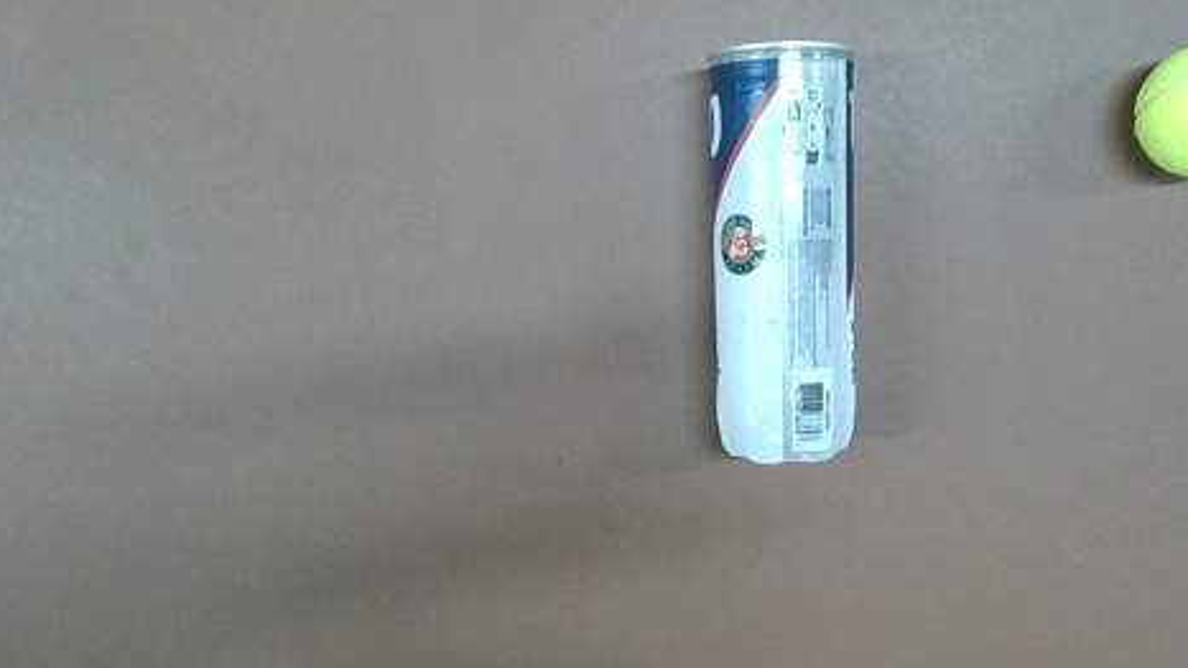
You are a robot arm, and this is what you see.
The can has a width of 7 centimeters.
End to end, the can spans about 20 centimeters.
